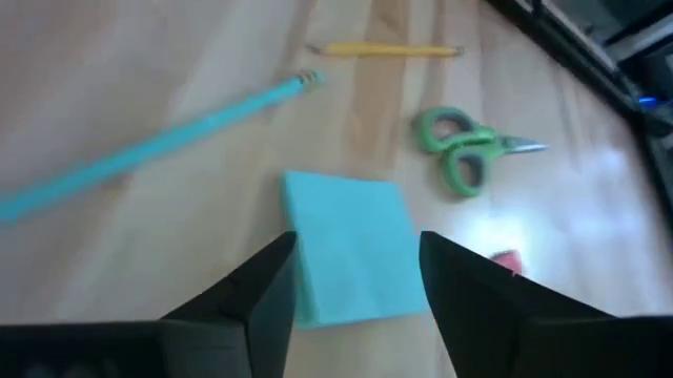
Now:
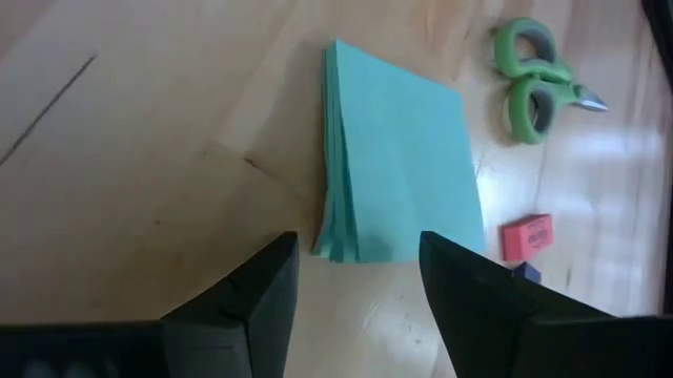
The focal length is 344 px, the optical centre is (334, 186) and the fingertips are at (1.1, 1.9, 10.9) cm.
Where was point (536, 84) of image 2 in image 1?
[461, 151]
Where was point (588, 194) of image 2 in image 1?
[553, 221]
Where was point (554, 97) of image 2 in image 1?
[483, 155]
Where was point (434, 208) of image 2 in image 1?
[385, 275]
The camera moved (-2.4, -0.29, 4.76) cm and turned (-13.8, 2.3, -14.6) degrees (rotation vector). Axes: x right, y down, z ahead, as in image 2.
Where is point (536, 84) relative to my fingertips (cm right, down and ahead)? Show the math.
Same point in image 1: (461, 151)
Lens distortion: small
With the camera's turn undone = (461, 151) rotated by (13.8, -2.3, 14.6) degrees = (466, 99)
Parallax in x = 466 − 536 = -70 px
Pixels from centre = 466 − 334 = 132 px
Depth = (focal length × move right − pixels from centre × move ahead) ÷ parallax = (344 × (-2.4) − 132 × 4.76) ÷ (-70) = (-825.6 − 628.32) ÷ (-70) = -1453.92 ÷ (-70) = 20.8 cm
Right of the camera ≈ 12.4 cm
Down from the camera ≈ -6.2 cm
From the fingertips = (right, down, depth) − fingertips = (12.4, -6.2, 20.8) − (1.1, 1.9, 10.9) = (11.3, -8.1, 9.9) cm
Would the fingertips close on that exact spot? no
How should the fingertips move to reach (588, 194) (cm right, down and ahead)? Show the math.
Same point in image 1: (553, 221)
Lens distortion: small
With the camera's turn undone = (553, 221) rotated by (13.8, -2.3, 14.6) degrees = (526, 189)
Parallax in x = 526 − 588 = -62 px
Pixels from centre = 526 − 334 = 192 px
Depth = (focal length × move right − pixels from centre × move ahead) ÷ parallax = (344 × (-2.4) − 192 × 4.76) ÷ (-62) = (-825.6 − 913.92) ÷ (-62) = -1739.52 ÷ (-62) = 28.1 cm
Right of the camera ≈ 21.0 cm
Down from the camera ≈ 0.7 cm
From the fingertips = (right, down, depth) − fingertips = (21.0, 0.7, 28.1) − (1.1, 1.9, 10.9) = (19.9, -1.2, 17.2) cm
Would the fingertips close on that exact spot? no
